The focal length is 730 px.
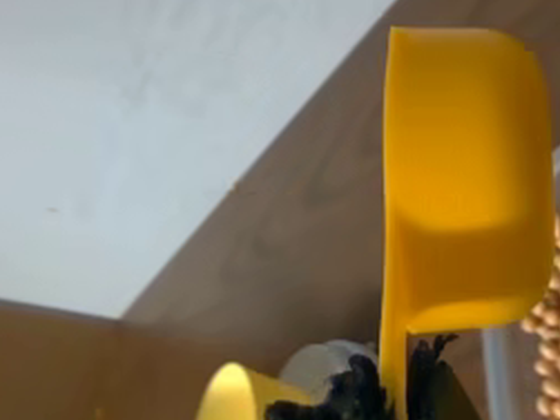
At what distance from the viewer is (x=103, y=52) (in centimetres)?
64.7

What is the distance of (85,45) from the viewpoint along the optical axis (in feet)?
2.100

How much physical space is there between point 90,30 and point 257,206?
23.3cm

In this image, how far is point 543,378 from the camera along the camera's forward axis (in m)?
0.235

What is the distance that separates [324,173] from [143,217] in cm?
37.3

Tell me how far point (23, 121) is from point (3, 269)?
0.406m

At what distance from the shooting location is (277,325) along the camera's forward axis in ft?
2.040

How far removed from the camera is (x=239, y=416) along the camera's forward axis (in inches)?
18.75

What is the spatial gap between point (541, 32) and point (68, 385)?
100.5cm

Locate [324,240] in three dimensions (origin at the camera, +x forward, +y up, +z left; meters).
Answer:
(0.576, -0.023, -0.037)

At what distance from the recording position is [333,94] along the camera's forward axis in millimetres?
629

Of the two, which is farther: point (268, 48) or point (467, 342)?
point (268, 48)

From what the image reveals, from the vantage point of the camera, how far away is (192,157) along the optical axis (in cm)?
78.4

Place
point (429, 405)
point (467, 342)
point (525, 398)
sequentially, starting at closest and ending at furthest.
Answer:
point (429, 405), point (525, 398), point (467, 342)

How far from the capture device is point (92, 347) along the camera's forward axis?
1.228m

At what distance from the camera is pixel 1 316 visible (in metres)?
1.188

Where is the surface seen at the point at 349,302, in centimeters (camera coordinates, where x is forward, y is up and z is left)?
(51.1, -6.4, -5.0)

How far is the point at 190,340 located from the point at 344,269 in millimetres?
353

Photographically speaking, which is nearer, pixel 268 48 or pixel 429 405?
pixel 429 405

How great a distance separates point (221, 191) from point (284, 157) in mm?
156

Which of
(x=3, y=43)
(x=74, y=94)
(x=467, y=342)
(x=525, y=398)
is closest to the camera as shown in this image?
(x=525, y=398)

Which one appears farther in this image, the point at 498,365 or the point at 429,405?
the point at 498,365

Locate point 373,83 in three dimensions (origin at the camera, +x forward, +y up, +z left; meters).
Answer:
(0.559, 0.099, -0.074)
